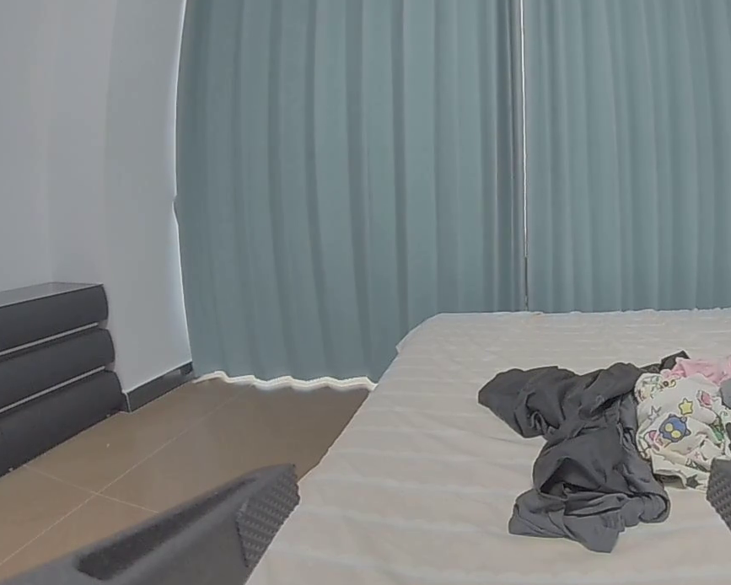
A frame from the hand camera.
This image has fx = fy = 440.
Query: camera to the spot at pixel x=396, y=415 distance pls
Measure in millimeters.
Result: about 795 millimeters
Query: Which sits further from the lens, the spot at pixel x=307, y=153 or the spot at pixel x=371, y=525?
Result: the spot at pixel x=307, y=153
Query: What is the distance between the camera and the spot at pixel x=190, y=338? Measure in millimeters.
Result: about 2281 millimeters
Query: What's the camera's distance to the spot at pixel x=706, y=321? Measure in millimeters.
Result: about 1083 millimeters
